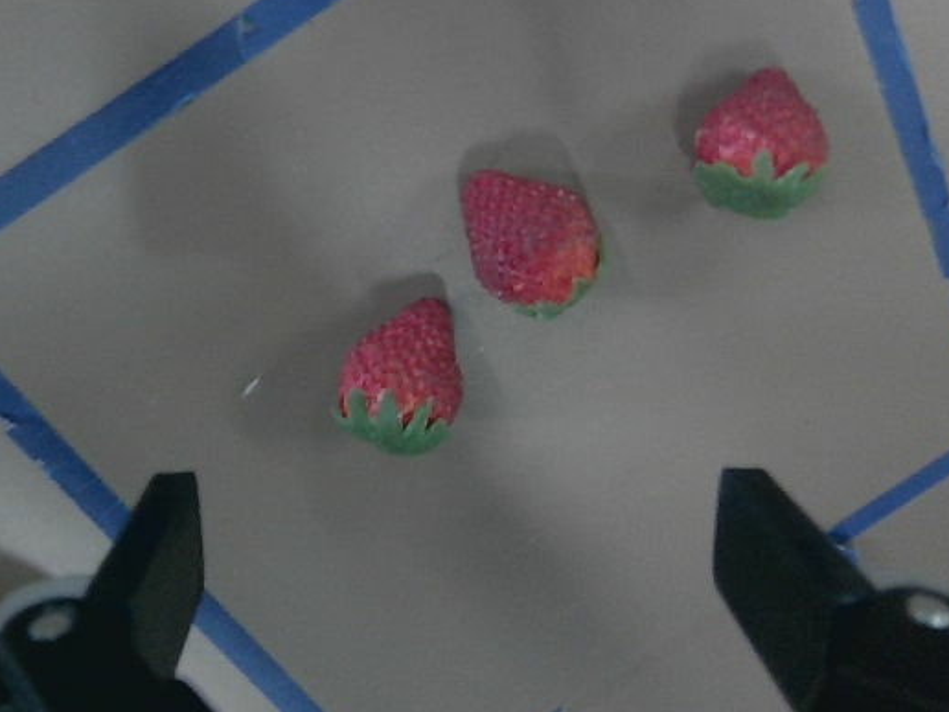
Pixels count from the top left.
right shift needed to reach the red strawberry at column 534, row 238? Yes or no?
Yes.
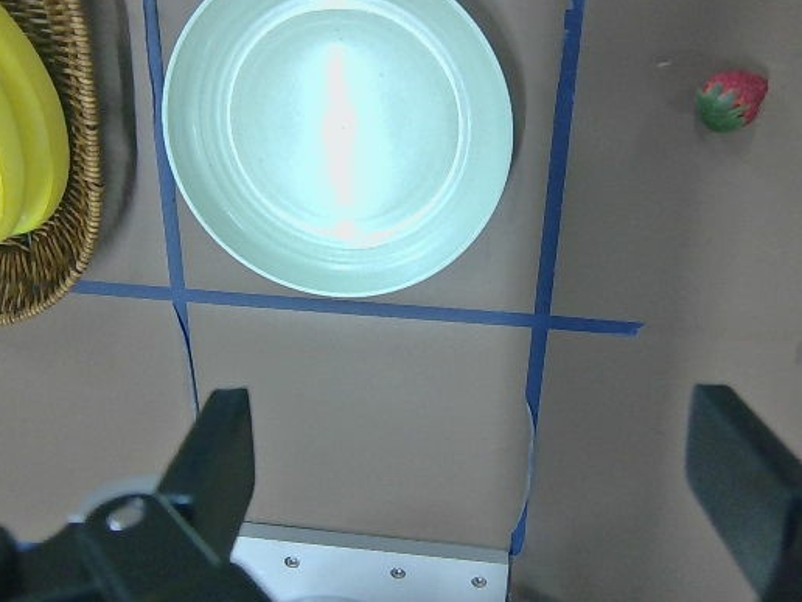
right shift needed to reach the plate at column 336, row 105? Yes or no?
No.
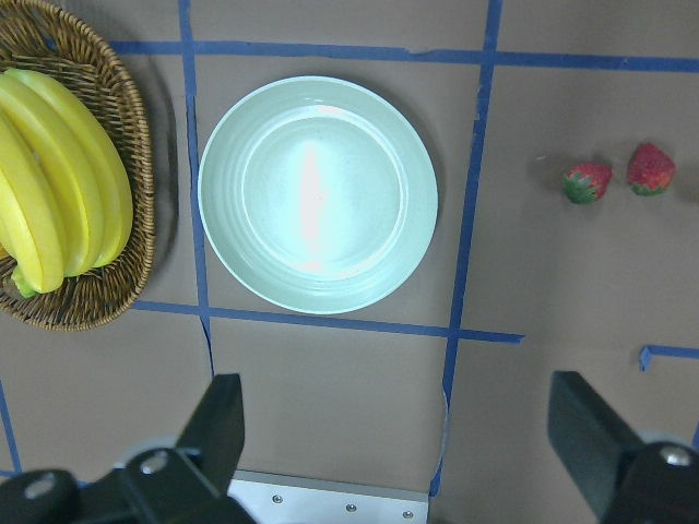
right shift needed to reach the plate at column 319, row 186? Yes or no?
No.
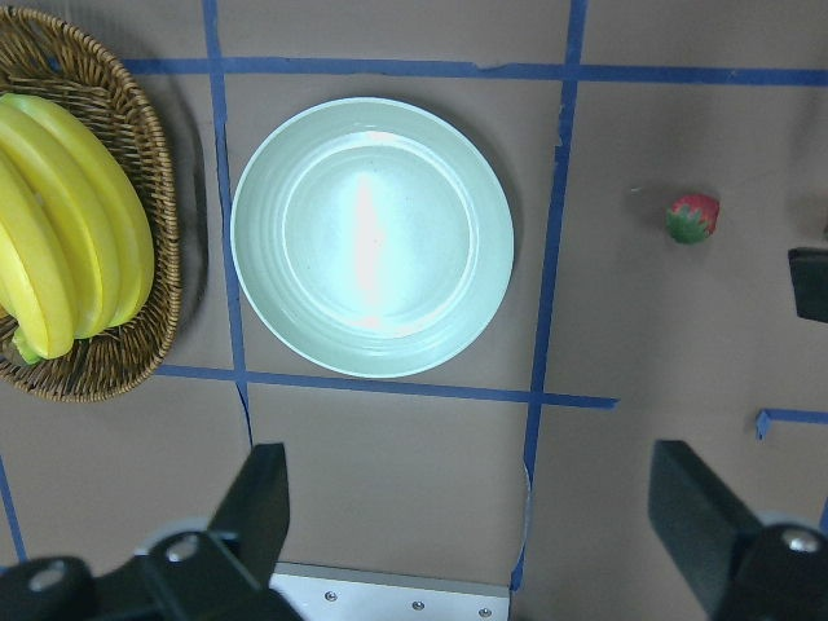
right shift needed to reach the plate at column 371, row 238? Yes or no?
No.
